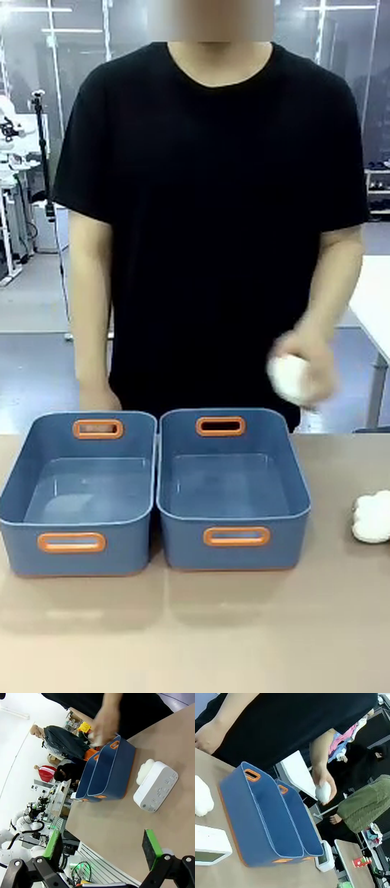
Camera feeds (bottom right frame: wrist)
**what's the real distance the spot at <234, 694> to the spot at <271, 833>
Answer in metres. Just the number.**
0.433

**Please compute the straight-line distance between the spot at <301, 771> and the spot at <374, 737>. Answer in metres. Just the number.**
3.645

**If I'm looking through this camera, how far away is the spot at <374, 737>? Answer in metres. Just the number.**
4.990

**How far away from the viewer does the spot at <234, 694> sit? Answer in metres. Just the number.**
0.684

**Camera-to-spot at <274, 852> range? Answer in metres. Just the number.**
0.568

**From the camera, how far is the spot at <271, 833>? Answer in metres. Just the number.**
0.790

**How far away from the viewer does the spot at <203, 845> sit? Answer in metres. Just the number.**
0.398

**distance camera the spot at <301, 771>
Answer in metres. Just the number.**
1.869

